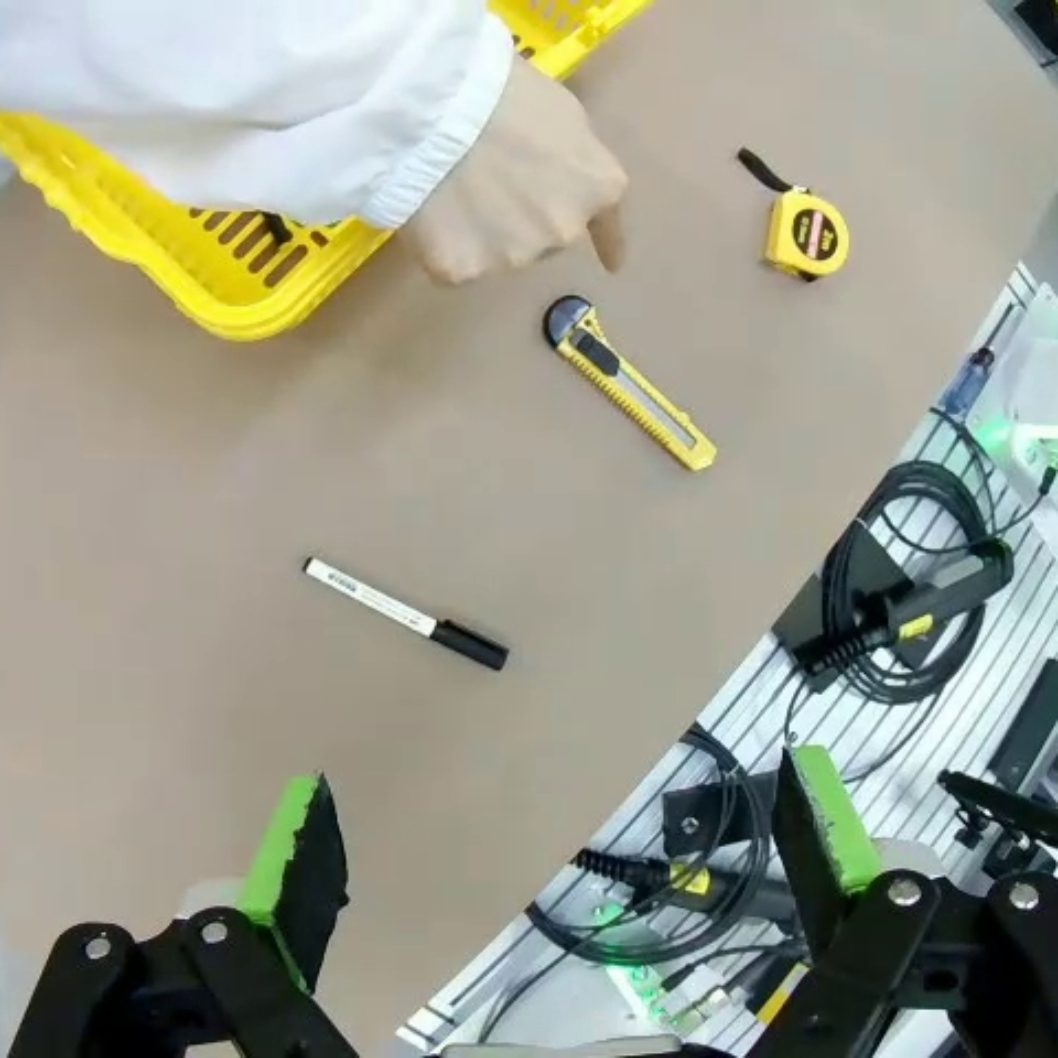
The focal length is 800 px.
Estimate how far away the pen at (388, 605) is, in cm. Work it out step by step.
Actual size ~ 14.2 cm
Edges: (304, 565), (505, 661)
Size in the image = sqrt((505 - 304)**2 + (661 - 565)**2) = 223 px
Depth = focal length * actual size / size in the image = 800 * 14.2 / 223 = 50.9 cm
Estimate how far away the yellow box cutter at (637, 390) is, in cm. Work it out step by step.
Actual size ~ 15.8 cm
Edges: (552, 305), (711, 464)
Size in the image = sqrt((711 - 552)**2 + (464 - 305)**2) = 225 px
Depth = focal length * actual size / size in the image = 800 * 15.8 / 225 = 56.2 cm
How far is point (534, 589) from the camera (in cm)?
52.9
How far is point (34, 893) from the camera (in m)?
0.448
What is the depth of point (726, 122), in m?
0.597
